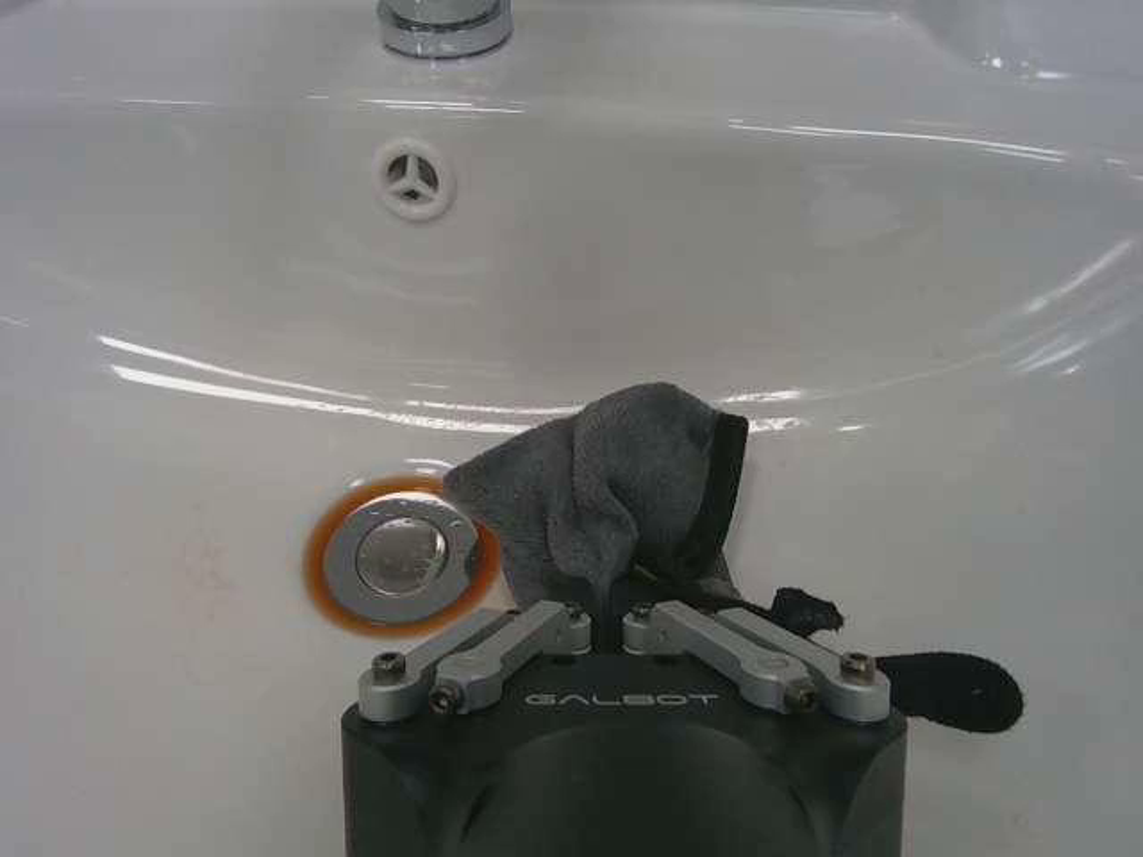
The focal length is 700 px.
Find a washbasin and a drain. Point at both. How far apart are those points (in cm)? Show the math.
Washbasin: at (850, 222), depth ≈ 23.9 cm
Drain: at (415, 186), depth ≈ 24.9 cm
Difference across the image ≈ 15.3 cm
Depth difference = 24.9 - 23.9 = 1.0 cm
Total distance = √(difference across the image² + depth difference²) = √(15.3² + 1.0²) = 15.3 cm
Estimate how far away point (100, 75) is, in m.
0.245
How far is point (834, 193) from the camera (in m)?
0.234
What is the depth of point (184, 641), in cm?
25.4
